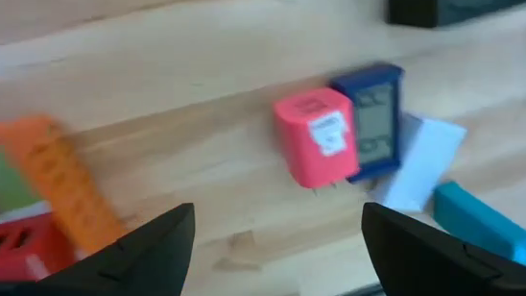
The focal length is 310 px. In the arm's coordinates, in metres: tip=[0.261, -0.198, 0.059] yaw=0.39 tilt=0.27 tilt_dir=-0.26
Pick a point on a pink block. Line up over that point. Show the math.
Pink block: at (316, 137)
Going straight down, the gripper lands at: (245, 136)
Error right in the image ≈ 0.027 m
Error up in the image ≈ 0.010 m
Image right, in the arm's axes = (cos(yaw), sin(yaw)) = (cos(0.39), sin(0.39)) = (0.925, 0.380)
Image up, in the arm's axes = (-sin(yaw), cos(yaw)) = (-0.380, 0.925)
Move = error right × image right + error up × image up = 0.027 × (0.925, 0.380) + 0.010 × (-0.380, 0.925) = (0.021, 0.020) m
Target = tip + move = (0.261, -0.198) + (0.021, 0.020) = (0.282, -0.178) m
Length of the move = √(0.021² + 0.020²) = 0.029 m
Lined up before moving (within 0.02 m)? 0.029 ≥ 0.02, so no
